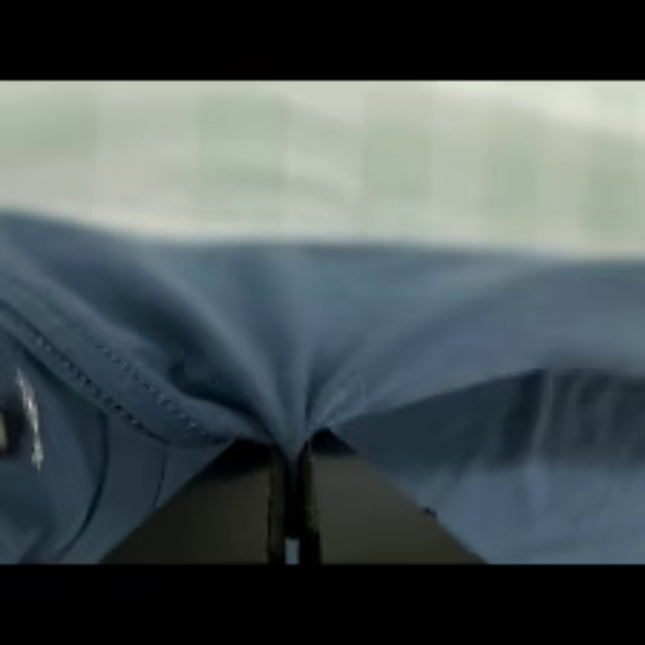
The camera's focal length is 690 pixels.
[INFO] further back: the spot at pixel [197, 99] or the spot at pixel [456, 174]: the spot at pixel [456, 174]
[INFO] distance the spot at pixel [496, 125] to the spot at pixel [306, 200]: 11.2 centimeters
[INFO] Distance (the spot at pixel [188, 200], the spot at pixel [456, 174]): 13.4 centimeters
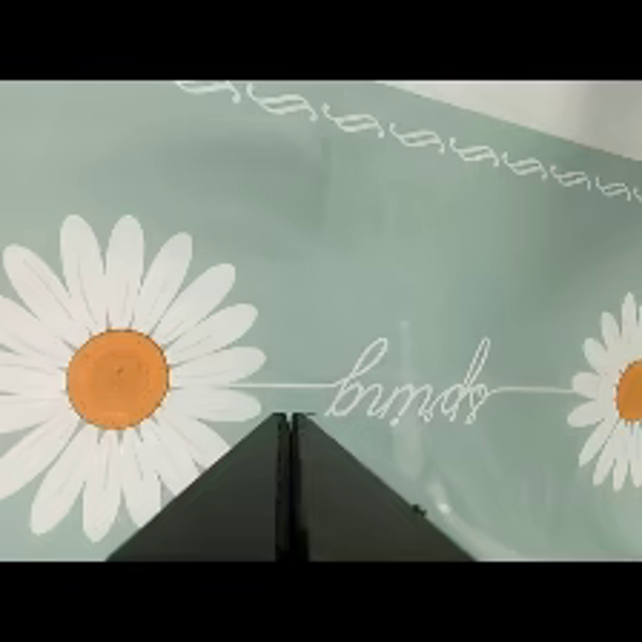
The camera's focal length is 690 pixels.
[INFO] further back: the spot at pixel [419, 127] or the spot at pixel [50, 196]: the spot at pixel [419, 127]
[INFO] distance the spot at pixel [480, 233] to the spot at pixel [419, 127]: 6.0 centimeters
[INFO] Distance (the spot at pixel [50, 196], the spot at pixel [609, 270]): 29.6 centimeters
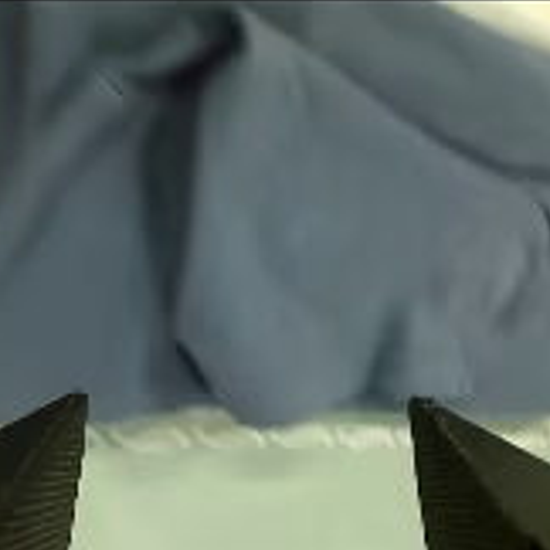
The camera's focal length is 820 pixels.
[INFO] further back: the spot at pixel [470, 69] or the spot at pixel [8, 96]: the spot at pixel [470, 69]
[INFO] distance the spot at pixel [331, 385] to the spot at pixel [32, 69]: 17.0 centimeters
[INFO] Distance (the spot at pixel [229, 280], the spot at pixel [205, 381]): 4.0 centimeters
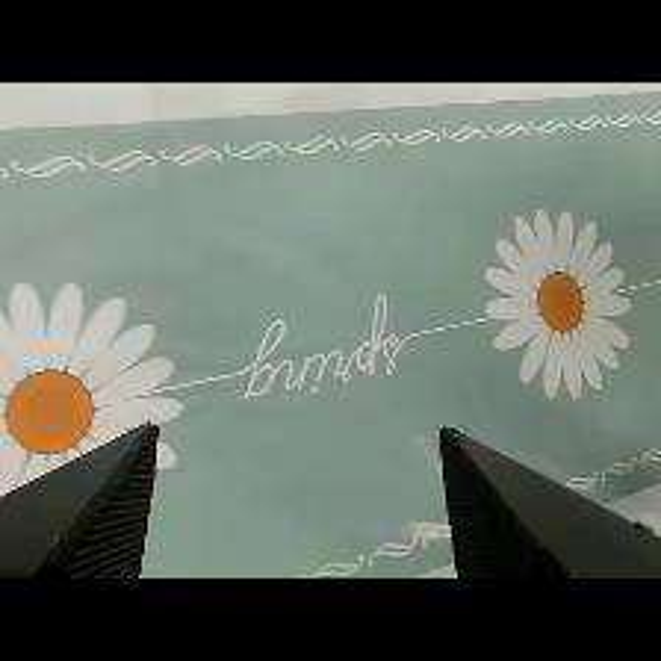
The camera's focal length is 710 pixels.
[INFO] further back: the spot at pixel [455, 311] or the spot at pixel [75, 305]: the spot at pixel [455, 311]
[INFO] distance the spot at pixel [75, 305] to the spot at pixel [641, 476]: 36.8 centimeters
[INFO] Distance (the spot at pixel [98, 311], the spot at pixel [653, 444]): 36.4 centimeters
